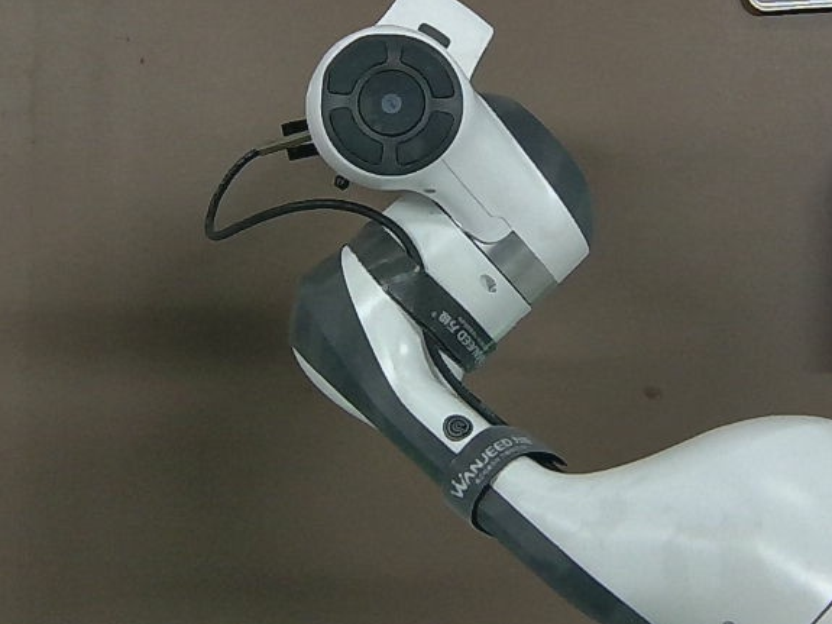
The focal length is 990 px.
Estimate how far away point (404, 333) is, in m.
0.500
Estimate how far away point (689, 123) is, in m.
0.854
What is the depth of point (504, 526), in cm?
44.0
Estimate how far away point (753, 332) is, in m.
0.843
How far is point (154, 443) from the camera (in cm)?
83.6
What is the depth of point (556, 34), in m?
0.865
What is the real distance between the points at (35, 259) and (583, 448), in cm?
49.1
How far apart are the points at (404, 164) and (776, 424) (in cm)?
20.1
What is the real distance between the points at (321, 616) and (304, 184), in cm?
35.7
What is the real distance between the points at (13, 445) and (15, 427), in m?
0.014
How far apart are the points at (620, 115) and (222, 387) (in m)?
0.410
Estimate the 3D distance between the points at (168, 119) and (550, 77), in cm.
33.2
